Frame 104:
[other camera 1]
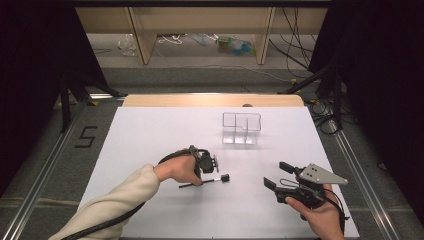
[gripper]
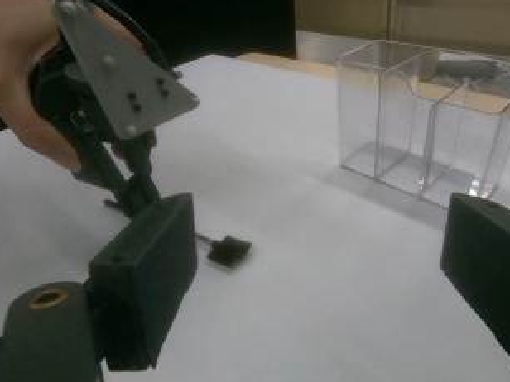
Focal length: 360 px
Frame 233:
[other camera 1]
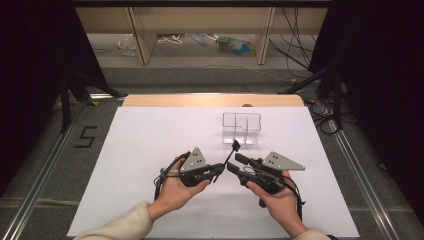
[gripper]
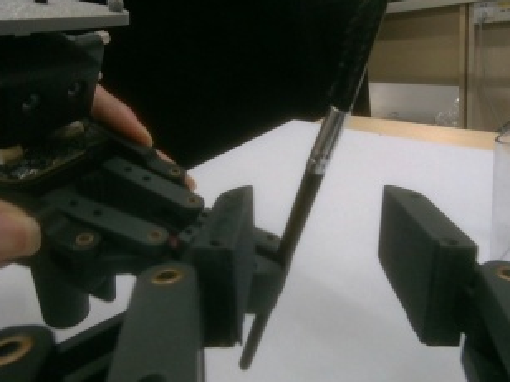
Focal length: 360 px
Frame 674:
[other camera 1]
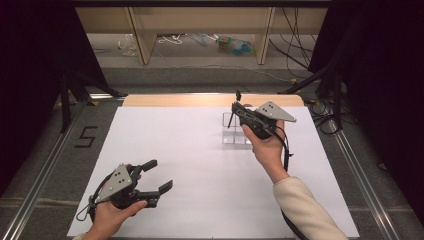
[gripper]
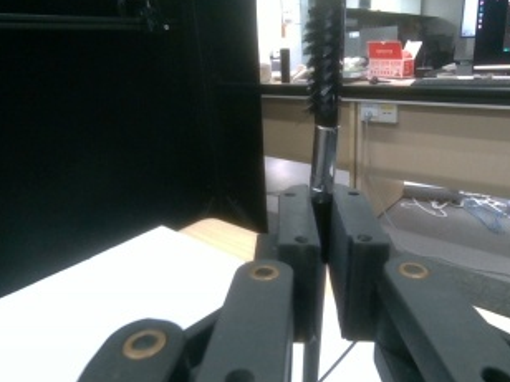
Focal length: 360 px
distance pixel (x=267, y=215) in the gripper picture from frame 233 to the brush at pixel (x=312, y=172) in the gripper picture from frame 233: 11.2in
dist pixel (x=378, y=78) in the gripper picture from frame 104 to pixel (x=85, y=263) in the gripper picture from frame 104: 10.3in
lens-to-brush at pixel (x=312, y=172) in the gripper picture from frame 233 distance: 4.0in
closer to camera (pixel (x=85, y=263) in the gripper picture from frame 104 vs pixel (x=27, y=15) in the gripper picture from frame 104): Pixel (x=27, y=15) in the gripper picture from frame 104
